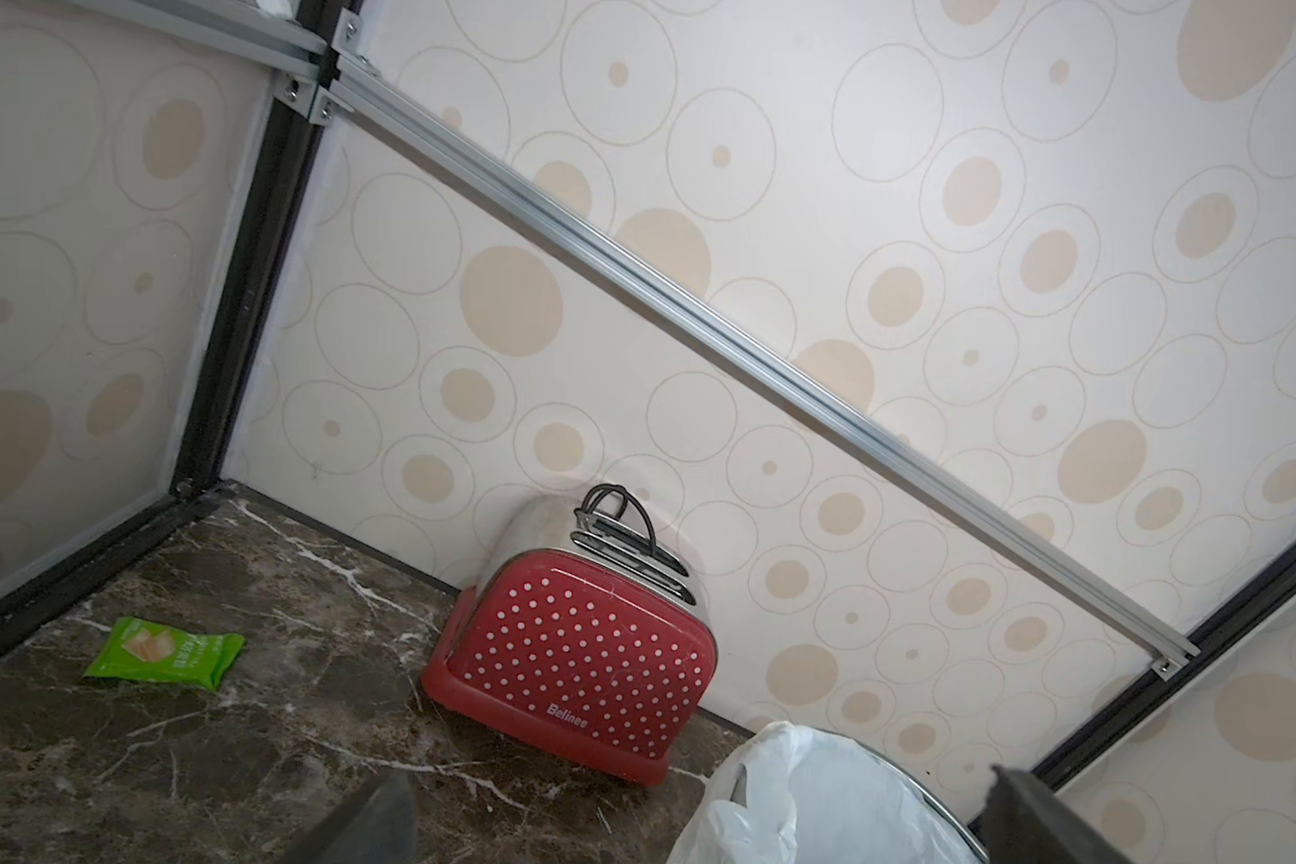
Find the true width of the red dotted toaster at x=575, y=647. roughly 24.9 cm
